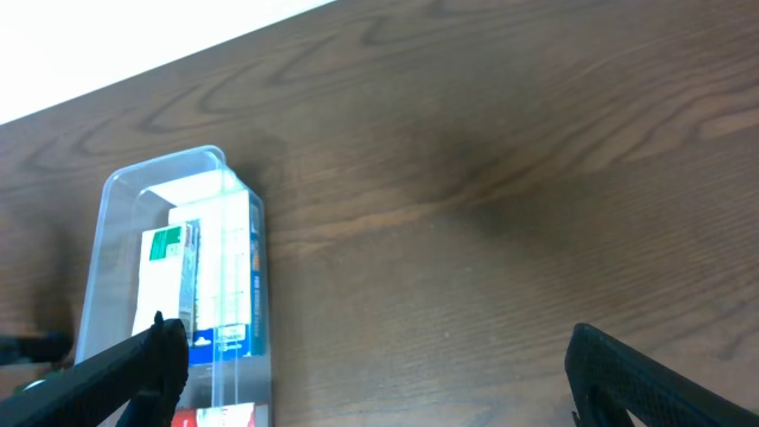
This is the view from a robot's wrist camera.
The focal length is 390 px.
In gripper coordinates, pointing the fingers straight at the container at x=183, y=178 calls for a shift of 20 cm left and 6 cm down.
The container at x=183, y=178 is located 36 cm from the end effector's fingertips.
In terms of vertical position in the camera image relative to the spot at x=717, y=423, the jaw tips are further up.
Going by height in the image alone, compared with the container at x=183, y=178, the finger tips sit lower.
